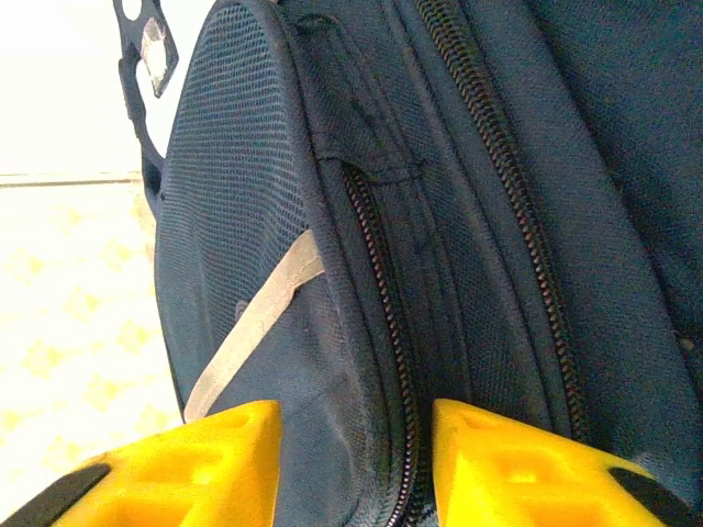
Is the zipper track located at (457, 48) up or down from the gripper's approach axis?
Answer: Move up.
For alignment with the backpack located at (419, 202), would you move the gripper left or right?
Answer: Hmm, right.
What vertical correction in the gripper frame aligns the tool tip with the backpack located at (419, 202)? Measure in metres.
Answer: Move 0.044 meters up.
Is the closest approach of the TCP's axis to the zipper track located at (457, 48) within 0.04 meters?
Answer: nope
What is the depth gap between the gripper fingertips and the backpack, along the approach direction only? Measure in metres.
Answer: Still 0.017 meters.
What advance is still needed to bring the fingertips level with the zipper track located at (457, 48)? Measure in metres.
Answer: Roughly 0.029 meters ahead of the tips.
